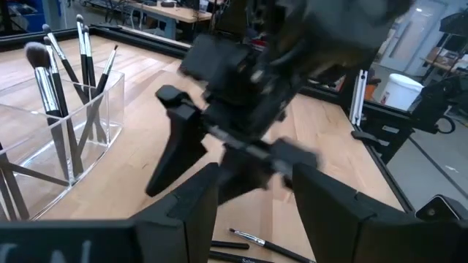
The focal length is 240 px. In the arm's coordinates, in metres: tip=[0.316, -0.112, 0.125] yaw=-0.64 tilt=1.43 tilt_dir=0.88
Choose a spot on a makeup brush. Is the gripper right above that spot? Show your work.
Makeup brush: pixel (36, 50)
Spot straight below the gripper: below the image
Error right in the image ≈ -0.208 m
Error up in the image ≈ 0.158 m
Image right, in the arm's axes = (cos(yaw), sin(yaw)) = (cos(-0.64), sin(-0.64)) = (0.802, -0.597)
Image up, in the arm's axes = (-sin(yaw), cos(yaw)) = (0.597, 0.802)
Move = error right × image right + error up × image up = -0.208 × (0.802, -0.597) + 0.158 × (0.597, 0.802) = (-0.072, 0.251) m
New position = tip + move = (0.316, -0.112) + (-0.072, 0.251) = (0.244, 0.139) m
Distance to move = √((-0.072)² + 0.251²) = 0.261 m
Lined up (within 0.02 m)? 0.261 ≥ 0.02, so no
